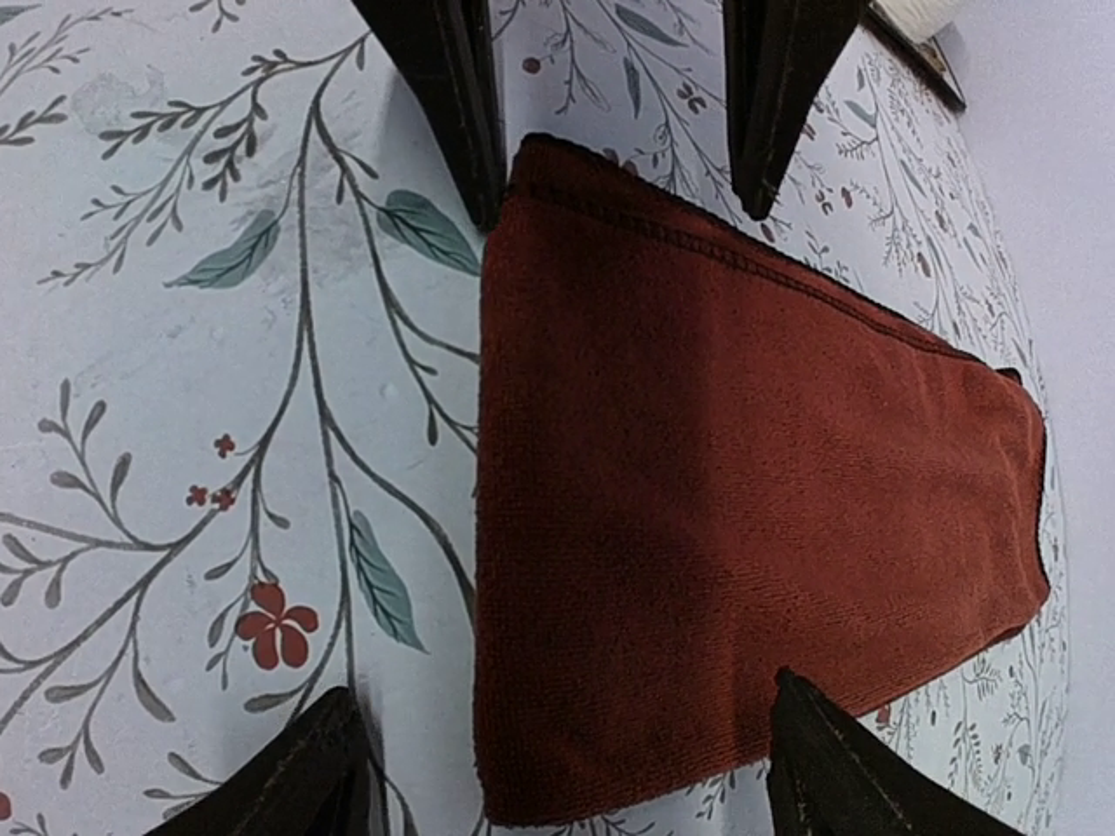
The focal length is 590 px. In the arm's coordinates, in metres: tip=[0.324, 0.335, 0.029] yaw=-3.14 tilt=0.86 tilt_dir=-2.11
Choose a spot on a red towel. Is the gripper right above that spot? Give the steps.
Red towel: pixel (744, 474)
Where the gripper would land: (542, 708)
Error right in the picture ≈ 0.060 m
Error up in the picture ≈ 0.048 m
Picture right, in the arm's axes = (cos(yaw), sin(yaw)) = (cos(-3.14), sin(-3.14)) = (-1.000, -0.002)
Picture up, in the arm's axes = (-sin(yaw), cos(yaw)) = (0.002, -1.000)
Move = error right × picture right + error up × picture up = 0.060 × (-1.000, -0.002) + 0.048 × (0.002, -1.000) = (-0.060, -0.048) m
Target = tip + move = (0.324, 0.335) + (-0.060, -0.048) = (0.264, 0.287) m
Distance to move = √((-0.060)² + (-0.048)²) = 0.077 m
Lined up (within 0.02 m)? 0.077 ≥ 0.02, so no
